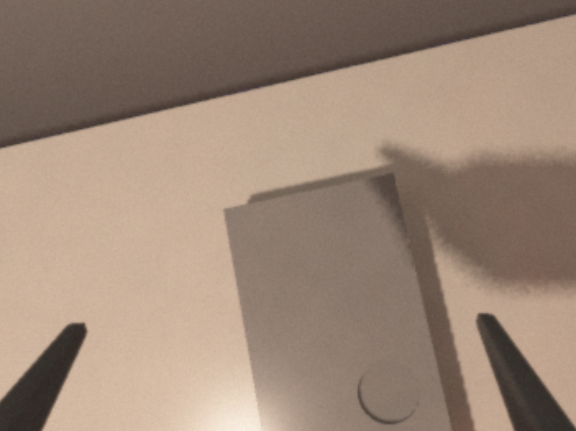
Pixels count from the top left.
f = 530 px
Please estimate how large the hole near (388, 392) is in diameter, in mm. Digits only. 40
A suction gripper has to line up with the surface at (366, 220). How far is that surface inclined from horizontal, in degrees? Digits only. 0
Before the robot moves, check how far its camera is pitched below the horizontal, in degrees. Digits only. 76
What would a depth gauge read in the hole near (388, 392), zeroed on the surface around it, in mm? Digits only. 5
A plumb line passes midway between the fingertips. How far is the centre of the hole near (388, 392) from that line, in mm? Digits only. 60
